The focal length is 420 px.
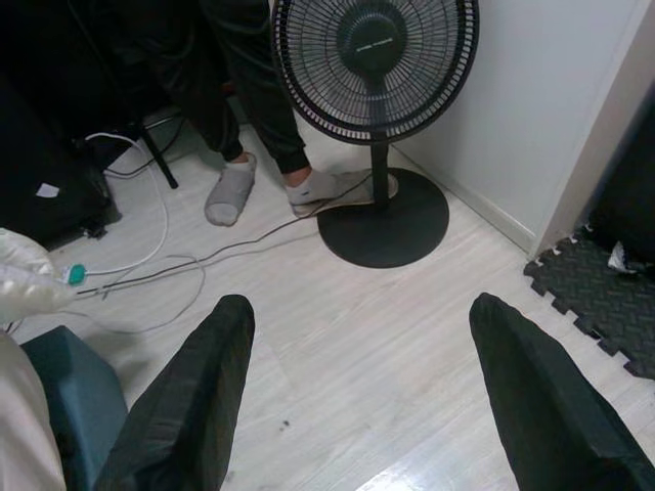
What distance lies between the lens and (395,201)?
1.039 metres

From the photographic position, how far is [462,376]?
77.9cm

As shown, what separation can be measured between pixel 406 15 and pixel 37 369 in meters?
0.811

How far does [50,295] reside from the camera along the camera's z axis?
54.1 centimetres

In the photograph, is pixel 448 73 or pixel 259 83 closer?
pixel 448 73

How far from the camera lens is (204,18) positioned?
858 mm

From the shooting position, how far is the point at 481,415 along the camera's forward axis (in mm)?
732

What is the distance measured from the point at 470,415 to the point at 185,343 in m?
0.764

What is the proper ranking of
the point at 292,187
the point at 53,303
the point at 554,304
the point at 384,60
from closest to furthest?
the point at 53,303 → the point at 384,60 → the point at 554,304 → the point at 292,187

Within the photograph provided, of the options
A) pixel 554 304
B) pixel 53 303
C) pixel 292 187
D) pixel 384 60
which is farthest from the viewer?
pixel 292 187

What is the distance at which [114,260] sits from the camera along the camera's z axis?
3.520ft

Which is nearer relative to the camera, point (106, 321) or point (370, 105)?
point (370, 105)

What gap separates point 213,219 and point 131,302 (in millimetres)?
281

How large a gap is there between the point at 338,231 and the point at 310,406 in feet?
1.349

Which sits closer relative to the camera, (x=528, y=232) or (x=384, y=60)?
(x=384, y=60)

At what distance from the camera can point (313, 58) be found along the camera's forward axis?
0.688 metres

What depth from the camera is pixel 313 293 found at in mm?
937

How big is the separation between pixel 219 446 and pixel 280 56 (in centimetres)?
68.8

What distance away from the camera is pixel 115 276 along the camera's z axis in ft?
3.409

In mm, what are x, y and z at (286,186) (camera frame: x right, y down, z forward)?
(-113, -142, 1061)

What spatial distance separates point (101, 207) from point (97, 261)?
0.142m

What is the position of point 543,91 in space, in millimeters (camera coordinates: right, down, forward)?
(350, -249, 686)

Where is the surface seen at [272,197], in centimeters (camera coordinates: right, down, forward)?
(-15.7, -12.2, 113.5)
